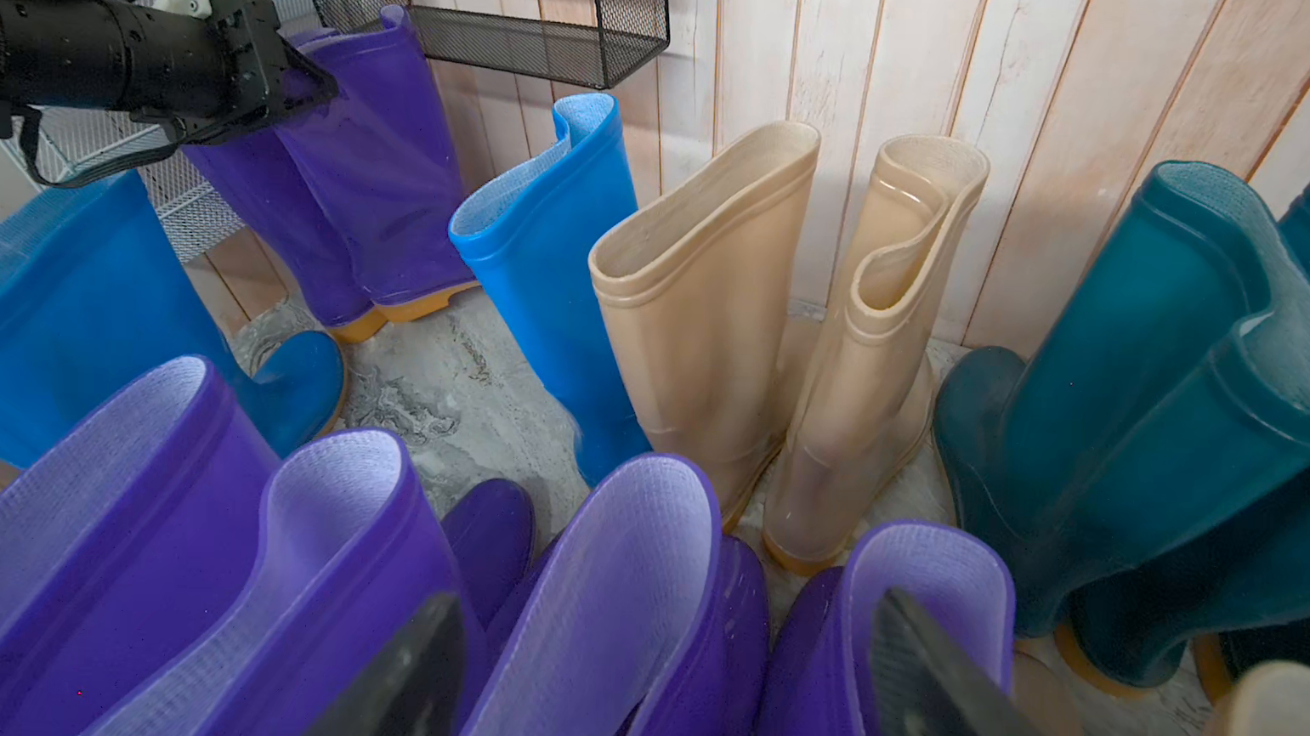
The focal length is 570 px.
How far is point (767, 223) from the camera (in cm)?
32.0
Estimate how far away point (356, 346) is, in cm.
64.6
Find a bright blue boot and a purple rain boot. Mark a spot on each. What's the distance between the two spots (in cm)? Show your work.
Bright blue boot: at (66, 302), depth ~ 31.4 cm
Purple rain boot: at (372, 150), depth ~ 47.8 cm
Offset across the image ~ 14.4 cm
Depth offset = 47.8 - 31.4 = 16.4 cm
Straight-line distance = sqrt(offset across the image**2 + depth offset**2) = sqrt(14.4**2 + 16.4**2) = 21.8 cm
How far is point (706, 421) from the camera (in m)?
0.367
